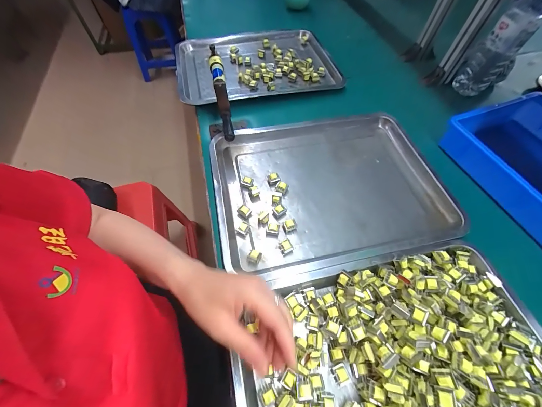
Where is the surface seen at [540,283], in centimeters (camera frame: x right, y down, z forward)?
(78.5, 23.2, 68.3)

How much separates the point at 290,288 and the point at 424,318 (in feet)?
0.526

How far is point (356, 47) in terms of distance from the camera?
0.793m

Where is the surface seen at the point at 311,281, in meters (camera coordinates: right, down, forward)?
(0.056, 0.108, 0.326)

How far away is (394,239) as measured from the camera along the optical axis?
0.365 meters

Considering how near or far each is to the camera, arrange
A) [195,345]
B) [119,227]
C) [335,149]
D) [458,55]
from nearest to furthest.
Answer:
[119,227] < [195,345] < [335,149] < [458,55]

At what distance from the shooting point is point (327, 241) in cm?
37.3

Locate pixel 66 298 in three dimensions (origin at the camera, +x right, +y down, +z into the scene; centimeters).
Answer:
(-16.1, 7.5, 18.5)

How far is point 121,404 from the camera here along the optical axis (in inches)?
7.01

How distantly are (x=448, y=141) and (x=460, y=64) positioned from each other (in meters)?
0.252

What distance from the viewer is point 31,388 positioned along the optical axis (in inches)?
5.64

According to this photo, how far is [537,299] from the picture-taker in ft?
2.252

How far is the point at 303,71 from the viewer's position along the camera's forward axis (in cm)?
58.3

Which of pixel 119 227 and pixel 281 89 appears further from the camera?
pixel 281 89

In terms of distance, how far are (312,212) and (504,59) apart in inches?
20.41

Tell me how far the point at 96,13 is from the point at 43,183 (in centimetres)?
220.2

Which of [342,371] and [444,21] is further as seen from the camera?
[444,21]

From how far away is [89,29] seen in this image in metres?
1.698

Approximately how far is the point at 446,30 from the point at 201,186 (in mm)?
1922

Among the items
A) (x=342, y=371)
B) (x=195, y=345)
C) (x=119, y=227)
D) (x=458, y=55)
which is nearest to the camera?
(x=342, y=371)

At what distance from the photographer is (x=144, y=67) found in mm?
1704

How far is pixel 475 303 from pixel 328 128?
1.186 ft
